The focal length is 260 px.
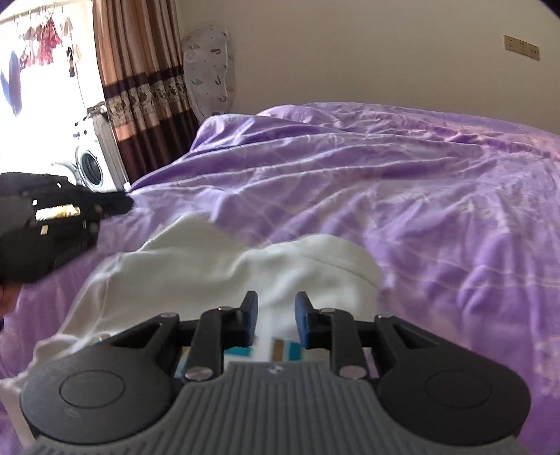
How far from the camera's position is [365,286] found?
0.16m

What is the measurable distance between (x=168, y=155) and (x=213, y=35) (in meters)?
0.86

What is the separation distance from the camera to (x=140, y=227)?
296 millimetres

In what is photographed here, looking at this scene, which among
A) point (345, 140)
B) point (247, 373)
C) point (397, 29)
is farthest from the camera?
point (397, 29)

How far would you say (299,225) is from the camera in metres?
0.28

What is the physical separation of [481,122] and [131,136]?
1518 mm

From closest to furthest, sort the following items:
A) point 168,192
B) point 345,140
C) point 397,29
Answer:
point 168,192
point 345,140
point 397,29

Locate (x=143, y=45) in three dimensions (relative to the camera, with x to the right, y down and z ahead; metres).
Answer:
(-0.760, -1.092, 1.062)

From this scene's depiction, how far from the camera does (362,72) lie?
3.950 ft

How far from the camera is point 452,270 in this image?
0.641 feet

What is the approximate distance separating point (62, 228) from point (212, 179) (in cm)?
25.2

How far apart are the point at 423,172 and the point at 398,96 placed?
45.66 inches

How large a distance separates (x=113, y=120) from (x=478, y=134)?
1.53 metres

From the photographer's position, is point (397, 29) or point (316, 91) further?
point (316, 91)

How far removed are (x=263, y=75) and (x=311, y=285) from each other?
165.6cm

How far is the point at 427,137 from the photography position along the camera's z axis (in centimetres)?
47.8

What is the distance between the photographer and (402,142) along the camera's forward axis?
434 mm

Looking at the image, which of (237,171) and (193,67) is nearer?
(237,171)

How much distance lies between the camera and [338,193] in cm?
30.9

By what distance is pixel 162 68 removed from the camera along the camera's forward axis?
125.6 centimetres

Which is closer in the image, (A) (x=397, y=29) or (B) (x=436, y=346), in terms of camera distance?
(B) (x=436, y=346)

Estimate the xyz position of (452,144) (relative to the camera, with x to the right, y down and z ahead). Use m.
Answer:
(0.373, -0.192, 0.438)

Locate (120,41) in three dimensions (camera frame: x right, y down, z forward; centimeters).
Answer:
(-82.1, -102.9, 91.2)
